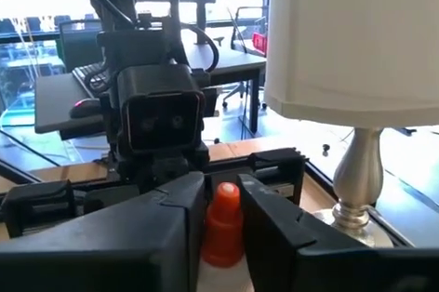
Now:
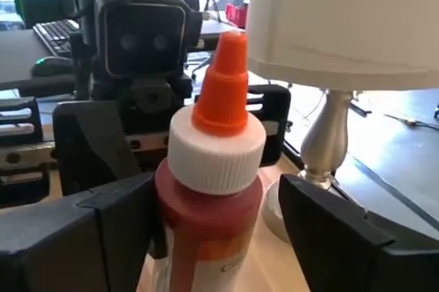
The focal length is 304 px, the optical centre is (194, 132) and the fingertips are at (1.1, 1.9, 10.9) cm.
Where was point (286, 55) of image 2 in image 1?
[305, 95]
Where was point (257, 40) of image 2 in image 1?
[277, 81]
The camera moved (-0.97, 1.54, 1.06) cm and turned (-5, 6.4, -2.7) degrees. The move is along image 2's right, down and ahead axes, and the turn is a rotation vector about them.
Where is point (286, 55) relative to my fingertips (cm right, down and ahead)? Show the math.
In image 1: (305, 95)
Lens distortion: small
Without the rotation = (305, 95) rotated by (5, -6.4, 2.7) degrees = (271, 74)
Parallax in y = 74 - 55 = 19 px
Pixels from centre = 74 - 132 = -58 px
Depth = (focal length × move down - pixels from centre × move ahead) / parallax = (304 × 1.54 - (-58) × 1.06) / 19 = (468.16 - (-61.48)) / 19 = 529.64 / 19 = 27.9 cm
Right of the camera = (x - centre x) × depth / focal length = (286 - 194) × 27.9 / 304 = 8.4 cm
Down from the camera = (y - centre y) × depth / focal length = (55 - 132) × 27.9 / 304 = -7.1 cm
Offset = (right, down, depth) - fingertips = (8.4, -7.1, 27.9) - (1.1, 1.9, 10.9) = (7.3, -9.0, 17.0) cm
Between the fingers? no
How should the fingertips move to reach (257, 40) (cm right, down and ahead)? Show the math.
In image 1: (277, 81)
Lens distortion: small
Without the rotation = (277, 81) rotated by (5, -6.4, 2.7) degrees = (245, 58)
Parallax in y = 58 - 40 = 18 px
Pixels from centre = 58 - 132 = -74 px
Depth = (focal length × move down - pixels from centre × move ahead) / parallax = (304 × 1.54 - (-74) × 1.06) / 18 = (468.16 - (-78.44)) / 18 = 546.6 / 18 = 30.4 cm
Right of the camera = (x - centre x) × depth / focal length = (257 - 194) × 30.4 / 304 = 6.3 cm
Down from the camera = (y - centre y) × depth / focal length = (40 - 132) × 30.4 / 304 = -9.2 cm
Offset = (right, down, depth) - fingertips = (6.3, -9.2, 30.4) - (1.1, 1.9, 10.9) = (5.2, -11.1, 19.5) cm
Between the fingers? no
